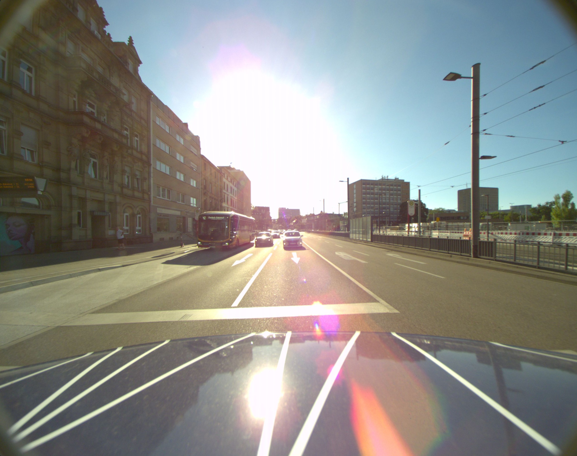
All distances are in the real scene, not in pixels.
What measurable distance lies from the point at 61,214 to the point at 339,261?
62.0 feet

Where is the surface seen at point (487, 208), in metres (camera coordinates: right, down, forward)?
(18.82, -2.10, 19.28)

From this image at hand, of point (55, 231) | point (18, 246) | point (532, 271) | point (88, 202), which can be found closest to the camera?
point (532, 271)

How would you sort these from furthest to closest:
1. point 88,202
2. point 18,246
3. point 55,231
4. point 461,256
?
point 88,202 → point 55,231 → point 18,246 → point 461,256

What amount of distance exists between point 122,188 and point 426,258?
25.7 metres

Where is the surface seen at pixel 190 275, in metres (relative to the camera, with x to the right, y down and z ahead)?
(-3.99, 1.81, 8.16)

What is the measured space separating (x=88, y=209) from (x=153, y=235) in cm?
824

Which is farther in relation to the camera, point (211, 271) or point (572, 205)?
point (572, 205)

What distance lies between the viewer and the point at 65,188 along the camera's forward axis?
14.2 meters

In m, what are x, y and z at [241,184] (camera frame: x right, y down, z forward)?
(-16.45, -15.39, 68.77)

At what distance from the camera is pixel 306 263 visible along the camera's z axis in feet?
34.7

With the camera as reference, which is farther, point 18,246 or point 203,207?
point 203,207

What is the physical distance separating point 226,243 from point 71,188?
11450 mm

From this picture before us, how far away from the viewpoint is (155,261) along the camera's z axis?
429 inches

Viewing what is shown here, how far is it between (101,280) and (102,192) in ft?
45.9

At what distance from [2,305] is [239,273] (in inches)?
226

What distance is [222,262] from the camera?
11.4 meters

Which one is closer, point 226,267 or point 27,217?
point 226,267

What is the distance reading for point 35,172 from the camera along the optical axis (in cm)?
1274

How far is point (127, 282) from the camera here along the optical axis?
6.83m

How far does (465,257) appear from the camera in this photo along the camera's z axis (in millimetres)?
9644

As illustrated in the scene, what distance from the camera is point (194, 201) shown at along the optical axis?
1357 inches

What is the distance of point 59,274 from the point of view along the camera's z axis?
7.55 meters
